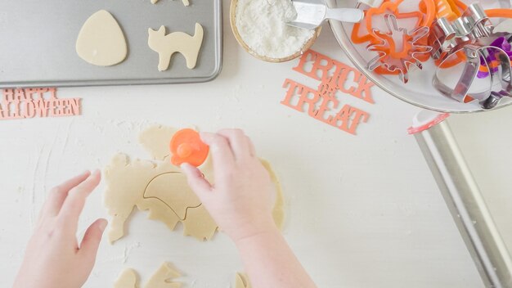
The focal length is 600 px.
Can you estimate how wide the cat-shaped raw cookie at pixel [176, 46] actually is (cm)? Number only. -> 7
Tell me the width of the orange silicone cookie cutter at pixel [188, 148] in the real world. Give it in cm. Number only. -> 5
What distance separates the orange silicone cookie cutter at pixel [188, 148] from the camera (cm)? Number only. -> 74
Am I right that the metal cookie cutter at pixel [396, 55] is wider than 5 cm? -> yes
